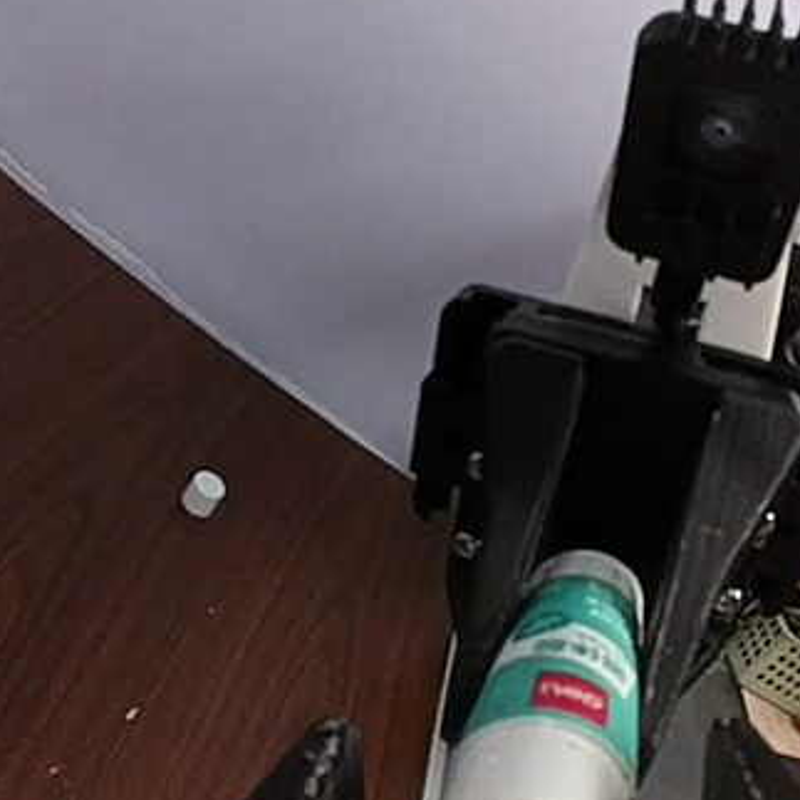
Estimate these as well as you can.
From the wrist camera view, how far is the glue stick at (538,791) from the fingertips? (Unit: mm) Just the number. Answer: 17
